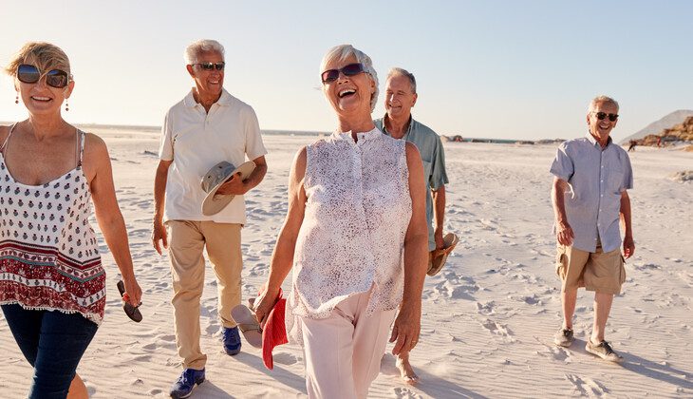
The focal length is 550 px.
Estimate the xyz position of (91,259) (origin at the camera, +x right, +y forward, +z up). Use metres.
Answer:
(-1.21, 2.63, -0.29)

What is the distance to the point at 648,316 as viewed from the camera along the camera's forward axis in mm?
5805

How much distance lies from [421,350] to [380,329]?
100 inches

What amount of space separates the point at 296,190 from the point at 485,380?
2627 mm

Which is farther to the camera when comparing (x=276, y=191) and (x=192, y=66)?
(x=276, y=191)

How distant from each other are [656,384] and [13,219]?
4514mm

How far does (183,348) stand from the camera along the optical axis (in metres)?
3.87

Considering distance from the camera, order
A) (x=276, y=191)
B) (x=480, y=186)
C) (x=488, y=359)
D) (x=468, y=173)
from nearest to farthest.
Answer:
(x=488, y=359), (x=276, y=191), (x=480, y=186), (x=468, y=173)

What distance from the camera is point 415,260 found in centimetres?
242

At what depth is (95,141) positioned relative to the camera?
2660mm

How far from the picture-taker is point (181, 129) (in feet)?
13.1

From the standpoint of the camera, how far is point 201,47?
12.8 ft

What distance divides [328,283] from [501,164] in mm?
26173

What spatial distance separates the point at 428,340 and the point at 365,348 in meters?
2.76

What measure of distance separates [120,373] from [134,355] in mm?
305

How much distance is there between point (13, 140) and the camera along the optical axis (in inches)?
102

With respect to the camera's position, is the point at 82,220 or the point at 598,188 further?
the point at 598,188

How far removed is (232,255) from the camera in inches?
162

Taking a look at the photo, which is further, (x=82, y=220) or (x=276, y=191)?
(x=276, y=191)

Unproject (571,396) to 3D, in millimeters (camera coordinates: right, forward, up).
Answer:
(1645, 4047, -1443)

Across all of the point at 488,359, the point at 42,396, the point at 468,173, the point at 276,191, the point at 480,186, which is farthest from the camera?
the point at 468,173

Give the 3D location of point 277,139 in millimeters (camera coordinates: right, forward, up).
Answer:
(-8472, 68000, 7420)

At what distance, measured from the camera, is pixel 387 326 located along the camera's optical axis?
2.50 metres
